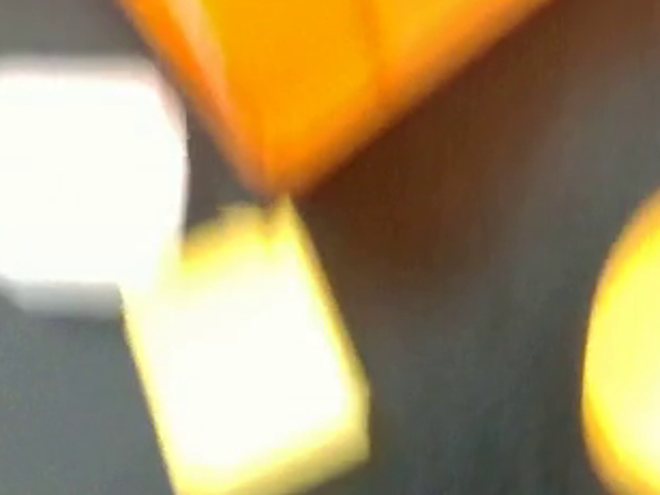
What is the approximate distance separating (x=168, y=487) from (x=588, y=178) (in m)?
0.121

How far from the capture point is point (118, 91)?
324 mm

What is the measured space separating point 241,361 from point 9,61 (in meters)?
0.104

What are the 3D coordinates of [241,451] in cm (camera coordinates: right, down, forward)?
(-1.9, 4.5, 28.8)

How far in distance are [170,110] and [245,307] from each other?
0.189 ft

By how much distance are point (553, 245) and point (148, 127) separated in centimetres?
10.3

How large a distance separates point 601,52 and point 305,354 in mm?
104

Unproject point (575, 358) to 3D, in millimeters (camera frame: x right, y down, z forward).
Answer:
(56, 26, 294)

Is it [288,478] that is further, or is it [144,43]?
[144,43]

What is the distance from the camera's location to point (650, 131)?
0.307 m

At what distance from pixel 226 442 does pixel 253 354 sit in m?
0.020

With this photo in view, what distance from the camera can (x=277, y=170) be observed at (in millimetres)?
303

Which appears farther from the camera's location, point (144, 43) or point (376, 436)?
point (144, 43)

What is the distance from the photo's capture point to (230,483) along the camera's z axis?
0.957 feet

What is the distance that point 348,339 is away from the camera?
302 millimetres

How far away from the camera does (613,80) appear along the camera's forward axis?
1.022ft

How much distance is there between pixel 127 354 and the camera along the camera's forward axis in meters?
0.307

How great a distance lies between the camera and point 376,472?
0.292 m

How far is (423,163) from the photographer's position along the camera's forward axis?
1.025 ft

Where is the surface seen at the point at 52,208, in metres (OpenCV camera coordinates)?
(-0.067, -0.009, 0.317)
